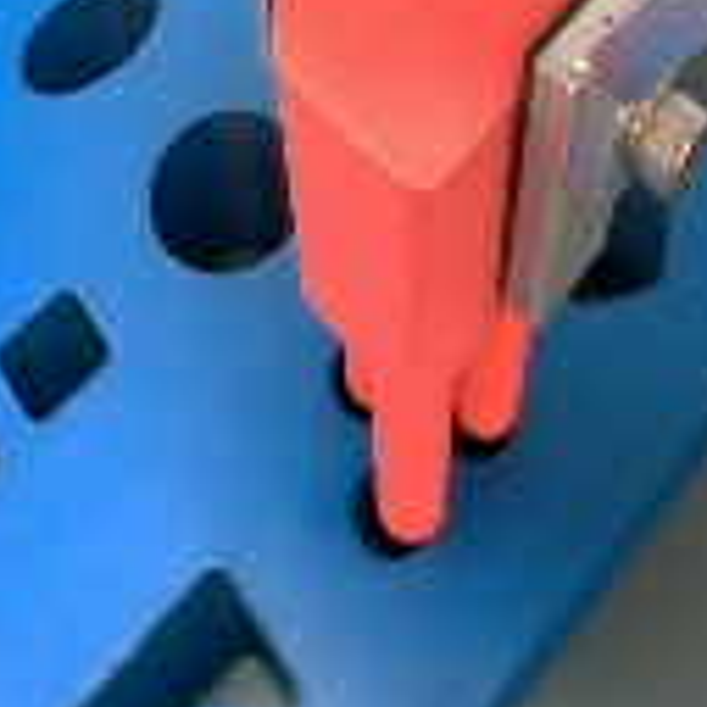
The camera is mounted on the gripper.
<question>Depth check: is the surface at column 208, row 13 in front of the surface at column 598, row 459 from the camera's point of view?
A: No
B: Yes</question>
<answer>A</answer>
<question>What's the z-distance of the surface at column 164, row 364 from the camera?
A: 21.5 cm
B: 38.9 cm</question>
<answer>A</answer>
<question>What distance is the surface at column 670, row 526 from the camera at?
A: 14.3 cm
B: 41.6 cm
C: 24.4 cm</question>
<answer>C</answer>
<question>Depth estimate for the surface at column 331, row 281, please.
A: 23.0 cm
B: 13.2 cm
C: 69.8 cm
D: 40.1 cm</question>
<answer>B</answer>
<question>I need to know which of the surface at column 431, row 442 and the surface at column 281, row 654 is farther from the camera.
A: the surface at column 431, row 442
B: the surface at column 281, row 654</question>
<answer>B</answer>
<question>Any idea how far the surface at column 670, row 526 is from the surface at column 431, row 442?
A: 2.7 cm
B: 12.0 cm
C: 5.7 cm</question>
<answer>B</answer>
